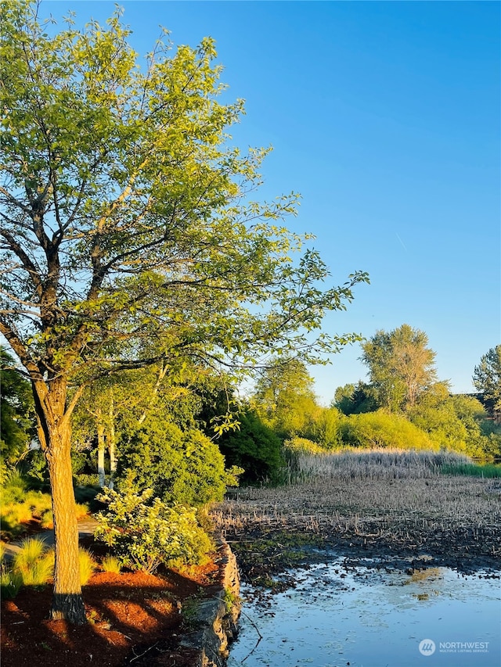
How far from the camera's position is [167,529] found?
21.7 ft

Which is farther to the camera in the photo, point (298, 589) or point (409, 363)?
point (409, 363)

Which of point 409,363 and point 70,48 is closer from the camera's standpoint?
point 70,48

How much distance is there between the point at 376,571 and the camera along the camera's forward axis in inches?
393

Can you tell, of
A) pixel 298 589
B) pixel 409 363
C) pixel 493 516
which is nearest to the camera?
pixel 298 589

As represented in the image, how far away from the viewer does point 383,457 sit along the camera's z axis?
27.9 m

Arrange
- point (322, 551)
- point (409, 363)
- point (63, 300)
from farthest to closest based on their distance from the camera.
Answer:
point (409, 363) > point (322, 551) > point (63, 300)

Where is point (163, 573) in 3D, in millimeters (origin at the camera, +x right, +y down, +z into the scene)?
(-1197, 3295, 7559)

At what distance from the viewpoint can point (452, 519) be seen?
1442 cm

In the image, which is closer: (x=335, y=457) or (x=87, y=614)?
(x=87, y=614)

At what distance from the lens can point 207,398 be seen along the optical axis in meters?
17.1

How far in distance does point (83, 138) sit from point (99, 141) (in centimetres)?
19

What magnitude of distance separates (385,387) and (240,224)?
173 ft

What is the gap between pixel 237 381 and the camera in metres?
5.00

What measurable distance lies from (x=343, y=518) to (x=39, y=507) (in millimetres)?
7792

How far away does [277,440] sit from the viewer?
2309 cm

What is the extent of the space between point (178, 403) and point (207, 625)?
755 centimetres

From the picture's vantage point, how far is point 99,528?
22.2 feet

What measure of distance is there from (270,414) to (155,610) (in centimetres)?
2778

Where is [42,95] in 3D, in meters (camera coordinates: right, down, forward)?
(-1.69, -1.95, 4.49)

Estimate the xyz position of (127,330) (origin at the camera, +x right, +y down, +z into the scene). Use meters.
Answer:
(-1.30, -0.03, 5.82)

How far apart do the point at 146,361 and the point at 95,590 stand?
306cm

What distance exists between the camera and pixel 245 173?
237 inches
